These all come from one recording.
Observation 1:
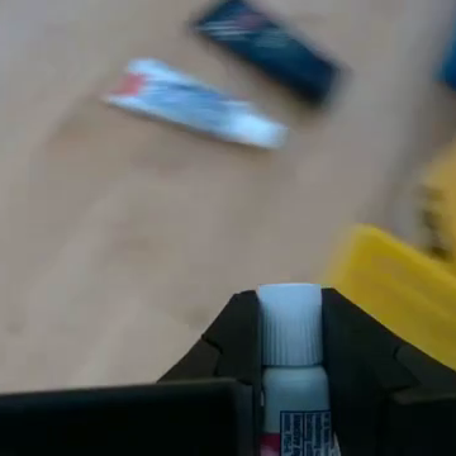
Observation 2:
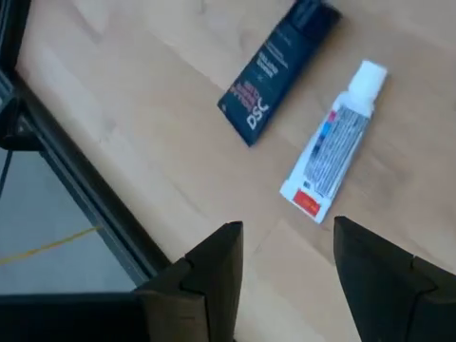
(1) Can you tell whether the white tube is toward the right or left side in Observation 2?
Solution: right
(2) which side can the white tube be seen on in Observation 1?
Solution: left
